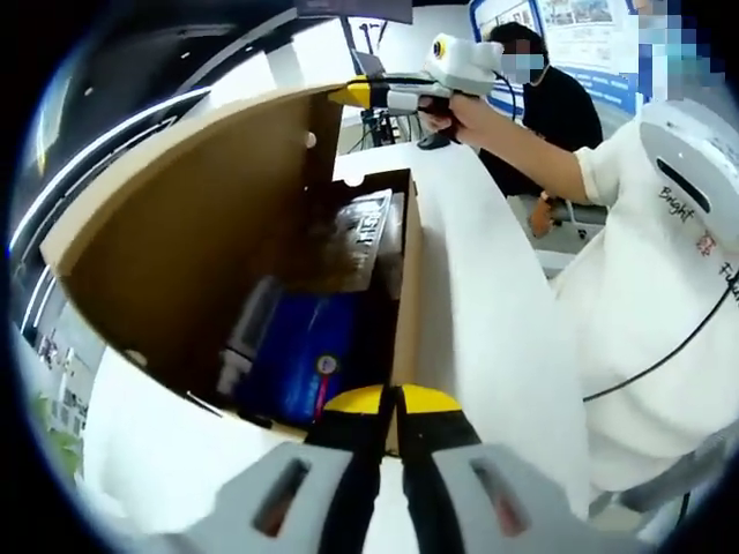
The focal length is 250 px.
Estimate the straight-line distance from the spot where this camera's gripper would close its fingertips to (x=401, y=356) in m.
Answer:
0.017

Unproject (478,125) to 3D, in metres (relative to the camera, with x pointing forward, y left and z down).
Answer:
(0.241, -0.114, -0.193)

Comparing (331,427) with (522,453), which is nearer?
(331,427)

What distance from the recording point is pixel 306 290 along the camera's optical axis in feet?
0.704

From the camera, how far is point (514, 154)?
0.861 feet

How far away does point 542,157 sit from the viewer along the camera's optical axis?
0.253 meters

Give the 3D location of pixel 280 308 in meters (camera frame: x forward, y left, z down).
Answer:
(0.206, 0.098, 0.026)

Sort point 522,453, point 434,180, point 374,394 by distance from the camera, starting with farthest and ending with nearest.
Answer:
1. point 434,180
2. point 522,453
3. point 374,394

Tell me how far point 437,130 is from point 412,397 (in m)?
0.308

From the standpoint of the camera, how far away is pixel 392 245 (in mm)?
223

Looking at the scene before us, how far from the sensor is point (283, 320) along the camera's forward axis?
0.196m

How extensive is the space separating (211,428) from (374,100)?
407mm

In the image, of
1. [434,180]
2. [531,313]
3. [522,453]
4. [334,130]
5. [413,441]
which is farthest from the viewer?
[434,180]

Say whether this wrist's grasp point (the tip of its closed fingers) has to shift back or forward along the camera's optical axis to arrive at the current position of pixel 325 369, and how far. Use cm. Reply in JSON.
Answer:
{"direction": "forward", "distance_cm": 3.3}

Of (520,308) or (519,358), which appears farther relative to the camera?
(520,308)

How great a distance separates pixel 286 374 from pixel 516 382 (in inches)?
7.32

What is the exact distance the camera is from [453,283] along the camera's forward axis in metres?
0.263

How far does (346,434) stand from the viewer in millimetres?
69

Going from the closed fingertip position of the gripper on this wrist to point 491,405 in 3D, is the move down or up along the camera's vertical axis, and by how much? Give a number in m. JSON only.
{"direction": "down", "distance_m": 0.052}

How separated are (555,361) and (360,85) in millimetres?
332

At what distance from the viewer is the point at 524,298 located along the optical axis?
0.746ft

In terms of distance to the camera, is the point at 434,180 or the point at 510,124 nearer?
the point at 510,124

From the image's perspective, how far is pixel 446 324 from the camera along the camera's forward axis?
9.05 inches

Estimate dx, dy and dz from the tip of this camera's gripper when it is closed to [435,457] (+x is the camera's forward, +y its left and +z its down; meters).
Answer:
(-0.067, -0.017, 0.002)

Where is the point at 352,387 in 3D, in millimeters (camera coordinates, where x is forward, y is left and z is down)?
(147, 23, 70)

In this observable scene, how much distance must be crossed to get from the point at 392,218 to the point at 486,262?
0.406 feet

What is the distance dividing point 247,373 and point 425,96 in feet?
1.026
